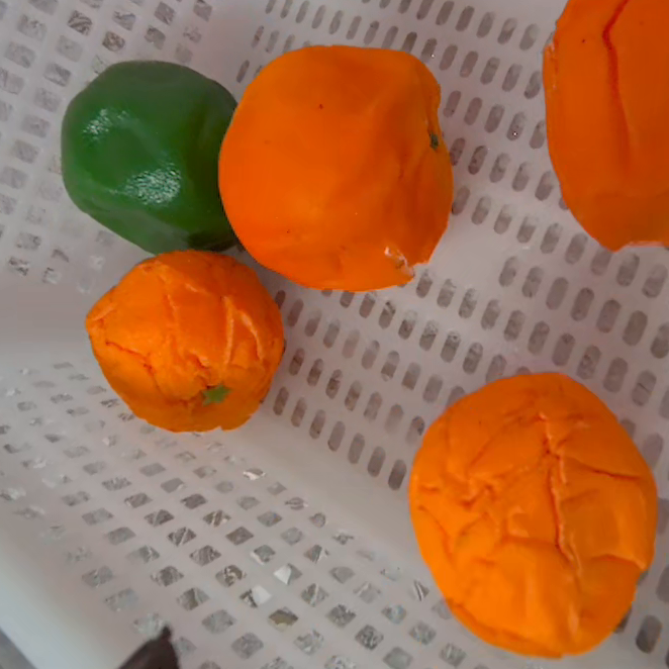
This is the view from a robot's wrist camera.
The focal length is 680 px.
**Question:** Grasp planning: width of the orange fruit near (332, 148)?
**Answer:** About 0.074 meters, judging by the image.

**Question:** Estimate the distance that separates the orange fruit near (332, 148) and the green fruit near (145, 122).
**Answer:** Close to 0.076 meters.

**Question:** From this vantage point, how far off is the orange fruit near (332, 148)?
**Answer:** 0.202 meters or so.

